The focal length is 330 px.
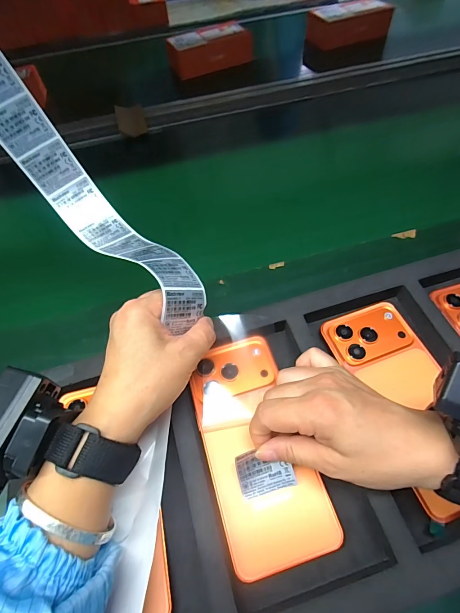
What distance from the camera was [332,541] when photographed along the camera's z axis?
0.716 feet

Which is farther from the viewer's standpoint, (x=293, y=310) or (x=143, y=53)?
(x=143, y=53)

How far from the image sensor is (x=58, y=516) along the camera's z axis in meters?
0.176

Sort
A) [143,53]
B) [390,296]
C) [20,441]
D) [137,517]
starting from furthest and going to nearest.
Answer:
[143,53]
[390,296]
[137,517]
[20,441]

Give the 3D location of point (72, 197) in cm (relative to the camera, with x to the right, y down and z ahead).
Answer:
(-15.2, -10.5, 31.8)

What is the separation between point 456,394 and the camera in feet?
0.567

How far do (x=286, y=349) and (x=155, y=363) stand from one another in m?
0.135

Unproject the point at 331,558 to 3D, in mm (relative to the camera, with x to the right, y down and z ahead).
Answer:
(68, 169, 221)

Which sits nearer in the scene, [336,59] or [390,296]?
[390,296]

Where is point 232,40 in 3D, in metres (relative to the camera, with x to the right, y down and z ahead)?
(0.005, -0.618, 0.764)

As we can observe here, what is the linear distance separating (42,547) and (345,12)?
3.652ft

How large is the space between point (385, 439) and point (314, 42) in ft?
3.328

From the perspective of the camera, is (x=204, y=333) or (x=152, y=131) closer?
(x=204, y=333)

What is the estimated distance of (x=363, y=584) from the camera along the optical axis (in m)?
0.196

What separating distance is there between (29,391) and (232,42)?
2.912ft

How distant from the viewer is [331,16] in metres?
0.788

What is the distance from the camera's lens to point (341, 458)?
20.2cm

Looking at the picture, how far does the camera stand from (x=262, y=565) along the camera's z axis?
0.702ft

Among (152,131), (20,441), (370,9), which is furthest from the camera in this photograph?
(370,9)

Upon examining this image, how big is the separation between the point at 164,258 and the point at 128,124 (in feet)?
1.724

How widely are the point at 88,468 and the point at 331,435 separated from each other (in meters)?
0.140

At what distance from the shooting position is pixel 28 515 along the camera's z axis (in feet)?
0.572

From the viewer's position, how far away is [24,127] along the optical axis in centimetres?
27.7
